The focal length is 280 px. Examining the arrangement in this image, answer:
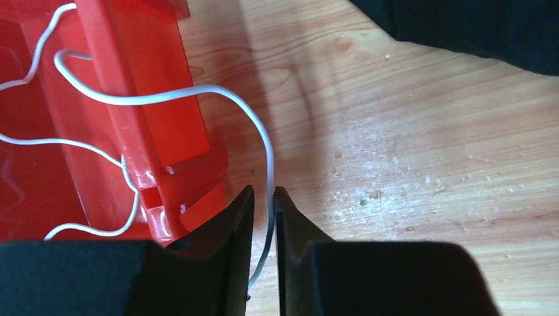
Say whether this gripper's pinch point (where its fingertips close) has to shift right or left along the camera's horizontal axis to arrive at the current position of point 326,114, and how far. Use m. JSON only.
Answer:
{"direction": "right", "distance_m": 0.034}

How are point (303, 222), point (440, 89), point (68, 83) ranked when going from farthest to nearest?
point (68, 83), point (440, 89), point (303, 222)

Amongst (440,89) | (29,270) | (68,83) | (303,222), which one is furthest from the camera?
(68,83)

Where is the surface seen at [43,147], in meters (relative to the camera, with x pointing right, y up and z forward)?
(-0.143, 0.006, 0.172)

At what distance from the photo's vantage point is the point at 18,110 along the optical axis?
163 millimetres

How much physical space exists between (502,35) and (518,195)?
3.55 inches

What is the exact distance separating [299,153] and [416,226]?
0.260 feet

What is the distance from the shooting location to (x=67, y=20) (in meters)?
0.171

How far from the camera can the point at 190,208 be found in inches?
4.32

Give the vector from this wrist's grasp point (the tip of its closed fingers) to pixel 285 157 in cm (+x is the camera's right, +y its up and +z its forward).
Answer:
(1.1, 1.9, 1.8)

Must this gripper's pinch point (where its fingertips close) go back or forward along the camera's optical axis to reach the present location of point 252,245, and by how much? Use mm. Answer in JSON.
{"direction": "forward", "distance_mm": 31}

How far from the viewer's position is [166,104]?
0.114m

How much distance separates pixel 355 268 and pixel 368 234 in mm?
146

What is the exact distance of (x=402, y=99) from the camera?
0.499 ft

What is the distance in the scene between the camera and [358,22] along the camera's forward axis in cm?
14.9

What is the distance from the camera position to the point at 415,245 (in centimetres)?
3.4

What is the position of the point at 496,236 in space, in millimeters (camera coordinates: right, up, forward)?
(122, -44, 156)

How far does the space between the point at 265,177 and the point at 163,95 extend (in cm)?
8.5

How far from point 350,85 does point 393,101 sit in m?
0.024

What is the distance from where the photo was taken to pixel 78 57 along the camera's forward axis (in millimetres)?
170

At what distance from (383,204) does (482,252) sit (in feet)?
0.201

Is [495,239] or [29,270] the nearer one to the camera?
[29,270]

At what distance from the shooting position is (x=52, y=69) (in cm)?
17.8

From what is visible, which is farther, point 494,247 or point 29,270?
point 494,247

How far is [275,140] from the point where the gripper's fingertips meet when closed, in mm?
34

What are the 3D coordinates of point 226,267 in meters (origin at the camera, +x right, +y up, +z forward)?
(-0.012, -0.026, 0.067)
